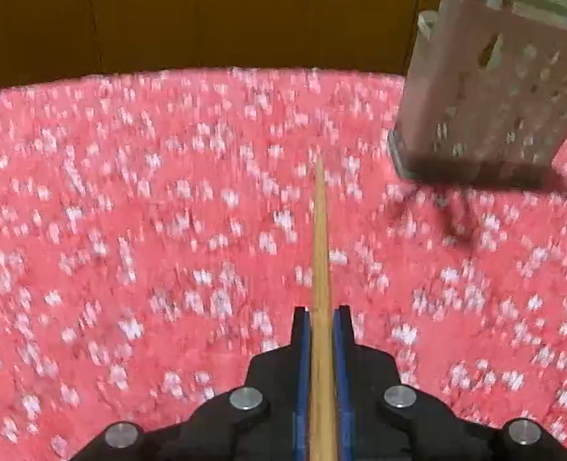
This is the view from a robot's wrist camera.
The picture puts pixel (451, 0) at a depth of 17.8 centimeters.
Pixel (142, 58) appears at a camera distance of 131.4 centimeters.
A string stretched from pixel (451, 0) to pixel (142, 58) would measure 138.1 centimeters.
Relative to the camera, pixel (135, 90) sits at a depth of 34.4 centimeters.
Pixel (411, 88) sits 25.6 centimeters from the camera.
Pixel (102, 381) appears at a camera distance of 18.2 centimeters.
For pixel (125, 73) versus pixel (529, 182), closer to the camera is pixel (529, 182).
